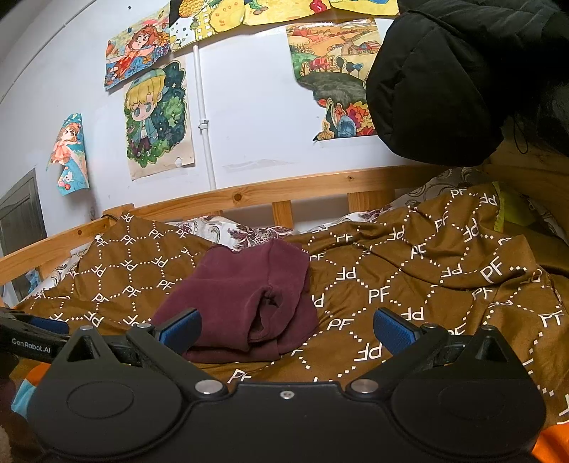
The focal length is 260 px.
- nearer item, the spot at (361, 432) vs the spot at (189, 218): The spot at (361, 432).
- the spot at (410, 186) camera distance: 23.9 inches.
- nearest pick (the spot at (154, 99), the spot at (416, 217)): The spot at (416, 217).
